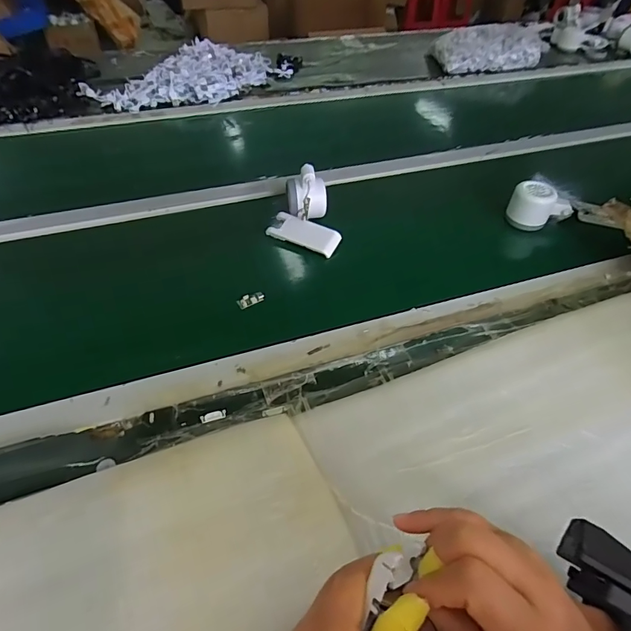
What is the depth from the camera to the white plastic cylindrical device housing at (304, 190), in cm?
60.1
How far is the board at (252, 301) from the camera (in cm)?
52.1
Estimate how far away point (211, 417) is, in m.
0.406
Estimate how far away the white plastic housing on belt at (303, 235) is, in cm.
59.9
